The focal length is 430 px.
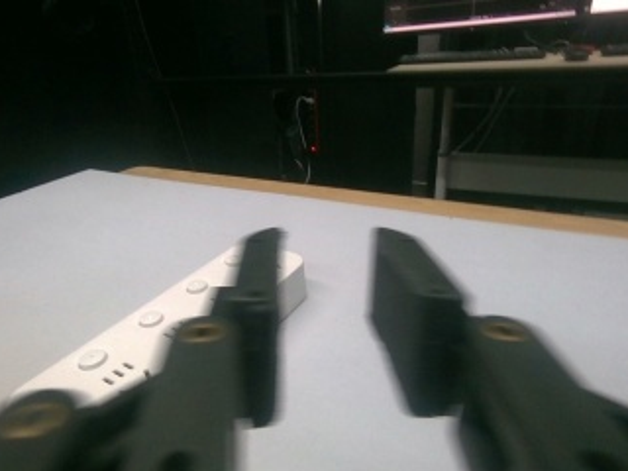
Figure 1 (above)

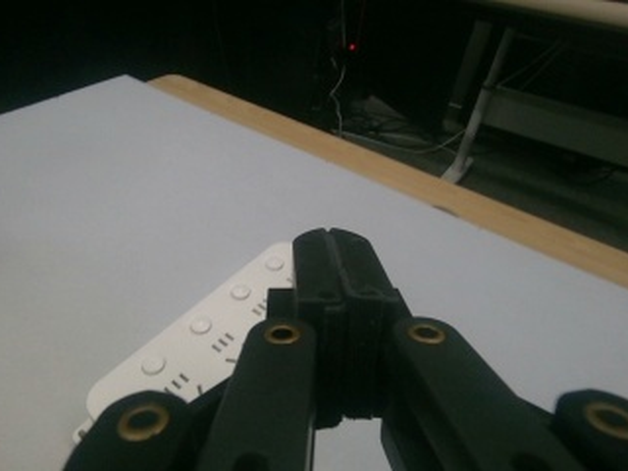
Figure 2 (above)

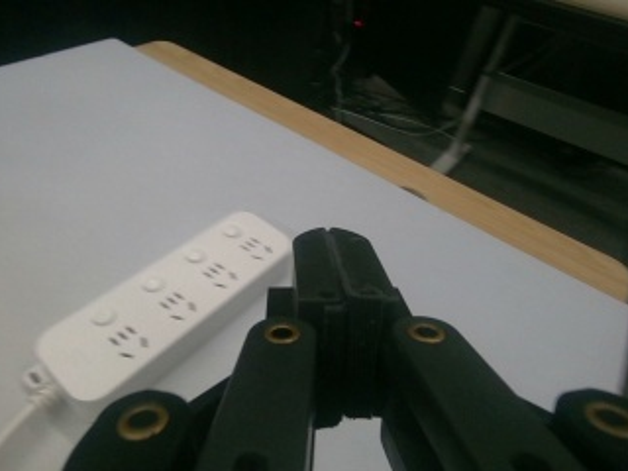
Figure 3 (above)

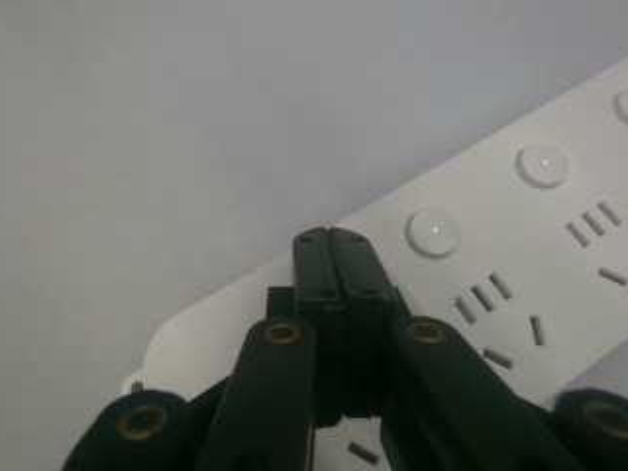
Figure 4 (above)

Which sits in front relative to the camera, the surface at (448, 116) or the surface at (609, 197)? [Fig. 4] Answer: the surface at (609, 197)
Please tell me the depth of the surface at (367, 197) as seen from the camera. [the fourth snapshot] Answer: approximately 163 mm
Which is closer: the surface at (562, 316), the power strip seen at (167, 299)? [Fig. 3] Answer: the power strip seen at (167, 299)
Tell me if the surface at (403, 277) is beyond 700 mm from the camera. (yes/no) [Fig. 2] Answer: no
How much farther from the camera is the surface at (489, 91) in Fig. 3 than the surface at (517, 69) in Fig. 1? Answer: 641 mm
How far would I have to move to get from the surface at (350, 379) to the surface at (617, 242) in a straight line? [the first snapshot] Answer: approximately 299 mm
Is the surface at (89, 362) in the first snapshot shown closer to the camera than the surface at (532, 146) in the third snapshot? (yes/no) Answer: yes
